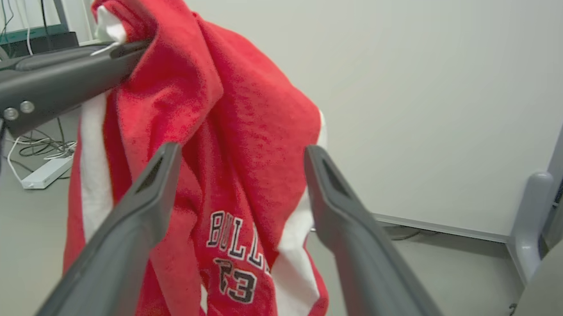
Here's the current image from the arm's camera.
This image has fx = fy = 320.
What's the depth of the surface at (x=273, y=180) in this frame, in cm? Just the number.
17.4
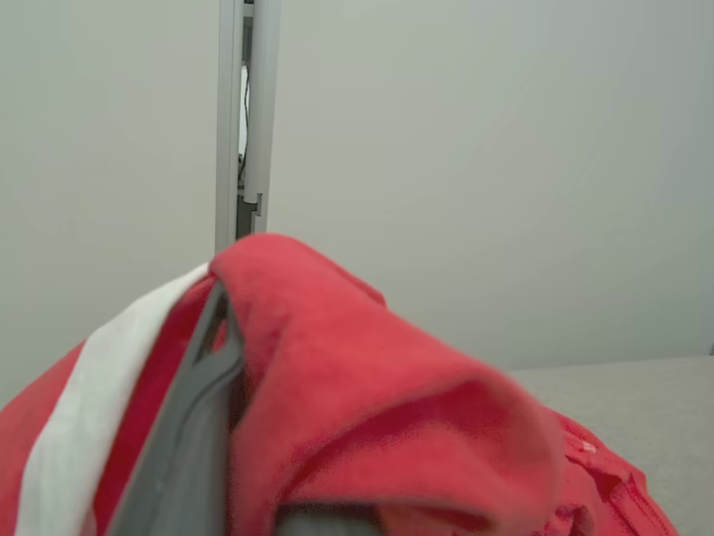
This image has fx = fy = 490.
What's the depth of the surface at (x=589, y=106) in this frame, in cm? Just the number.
85.9
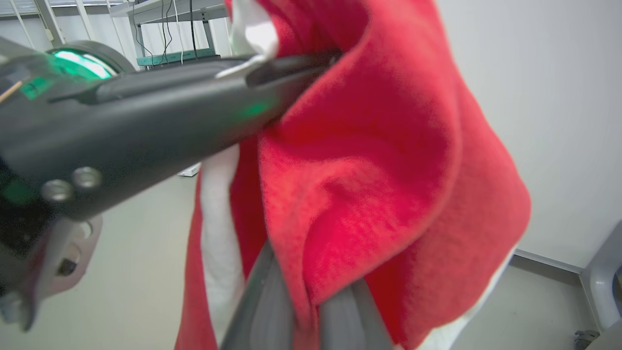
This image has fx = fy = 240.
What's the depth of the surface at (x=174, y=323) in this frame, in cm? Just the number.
57.4
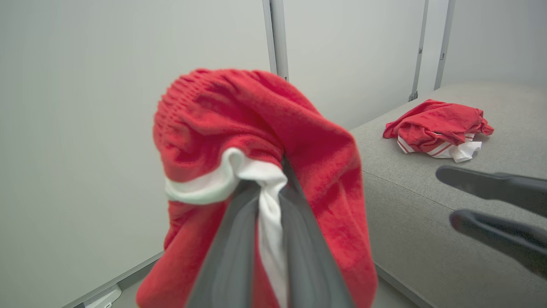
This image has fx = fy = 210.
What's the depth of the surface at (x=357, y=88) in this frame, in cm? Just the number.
102.5
